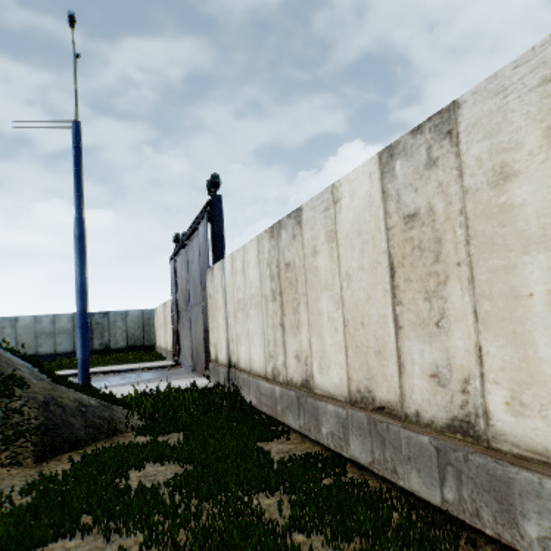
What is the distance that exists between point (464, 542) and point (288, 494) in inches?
83.6

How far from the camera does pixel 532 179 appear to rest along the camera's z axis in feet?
10.8

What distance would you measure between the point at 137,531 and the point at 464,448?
3305mm

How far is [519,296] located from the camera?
11.3ft

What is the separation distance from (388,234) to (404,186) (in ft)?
1.89

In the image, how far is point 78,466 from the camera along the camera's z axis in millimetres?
6901

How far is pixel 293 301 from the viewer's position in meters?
7.94

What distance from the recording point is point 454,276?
4.11 metres

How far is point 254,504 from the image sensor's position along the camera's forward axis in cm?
523

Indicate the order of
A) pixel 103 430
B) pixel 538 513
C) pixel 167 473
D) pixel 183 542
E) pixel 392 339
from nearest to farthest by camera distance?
pixel 538 513
pixel 183 542
pixel 392 339
pixel 167 473
pixel 103 430

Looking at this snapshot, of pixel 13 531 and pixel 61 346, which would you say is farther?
pixel 61 346

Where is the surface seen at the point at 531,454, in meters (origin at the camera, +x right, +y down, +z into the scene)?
(1.88, 1.32, 3.37)

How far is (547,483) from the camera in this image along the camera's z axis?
3203 mm

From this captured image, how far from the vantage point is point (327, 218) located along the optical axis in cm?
657

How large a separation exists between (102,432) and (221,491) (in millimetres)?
4189

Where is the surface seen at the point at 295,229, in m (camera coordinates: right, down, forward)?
(0.34, -0.76, 7.77)

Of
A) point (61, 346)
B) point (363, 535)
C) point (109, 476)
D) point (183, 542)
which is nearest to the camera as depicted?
point (363, 535)

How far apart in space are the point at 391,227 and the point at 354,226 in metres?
0.84

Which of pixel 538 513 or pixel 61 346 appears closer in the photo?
pixel 538 513

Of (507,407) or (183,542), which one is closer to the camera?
(507,407)

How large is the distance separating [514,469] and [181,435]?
6.65 m

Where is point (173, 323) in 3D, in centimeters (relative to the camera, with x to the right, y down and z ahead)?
(-551, 261, 2583)

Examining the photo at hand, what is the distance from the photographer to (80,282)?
41.7 feet
